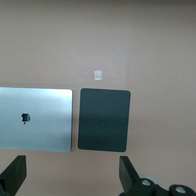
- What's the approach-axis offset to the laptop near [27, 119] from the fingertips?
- Close to 363 millimetres.
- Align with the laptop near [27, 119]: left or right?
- I'm going with left.
